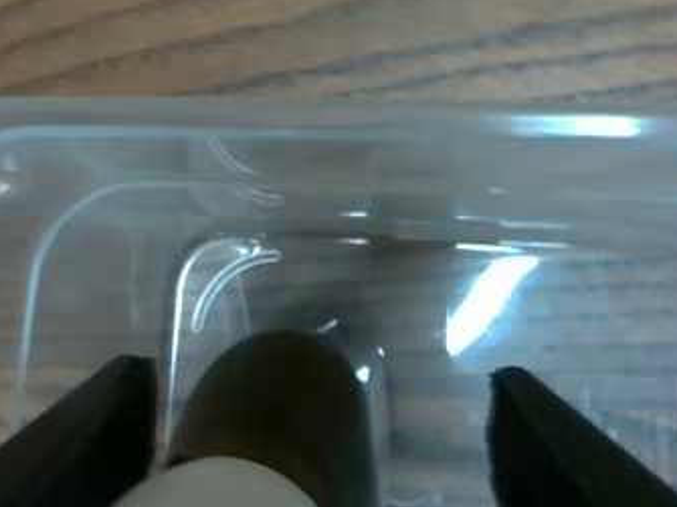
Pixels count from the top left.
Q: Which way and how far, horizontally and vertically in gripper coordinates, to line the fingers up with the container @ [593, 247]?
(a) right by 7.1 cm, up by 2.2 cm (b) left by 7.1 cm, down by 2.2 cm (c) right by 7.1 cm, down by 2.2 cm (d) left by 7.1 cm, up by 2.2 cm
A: c
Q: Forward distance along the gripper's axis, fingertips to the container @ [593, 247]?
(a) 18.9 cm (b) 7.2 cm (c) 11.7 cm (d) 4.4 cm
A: b
